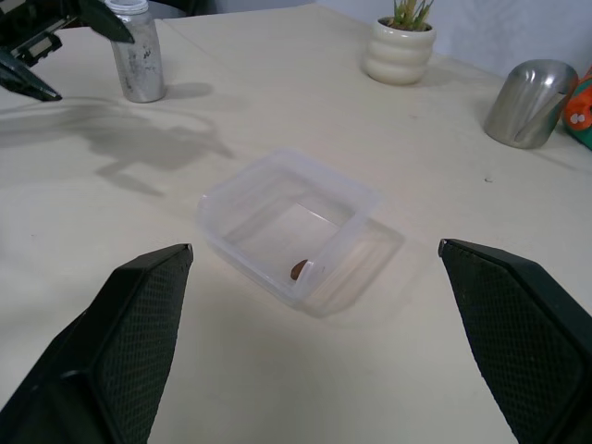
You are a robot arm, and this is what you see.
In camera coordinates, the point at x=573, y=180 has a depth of 412 millimetres.
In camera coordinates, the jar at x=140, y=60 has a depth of 419 millimetres.
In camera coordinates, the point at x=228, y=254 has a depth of 282 millimetres.
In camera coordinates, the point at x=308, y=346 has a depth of 238 millimetres.
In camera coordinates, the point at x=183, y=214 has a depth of 322 millimetres.
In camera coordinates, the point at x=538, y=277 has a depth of 71 millimetres.
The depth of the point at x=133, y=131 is 416 millimetres.
